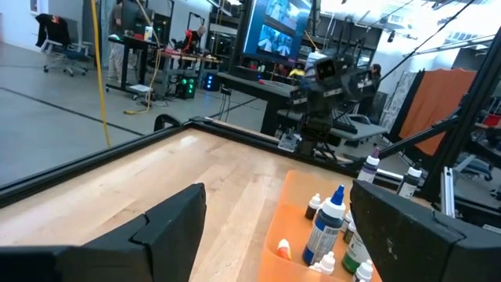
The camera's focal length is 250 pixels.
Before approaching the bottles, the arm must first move 9.3 centimeters right and 15.8 centimeters down.
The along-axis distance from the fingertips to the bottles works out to 17.2 centimeters.
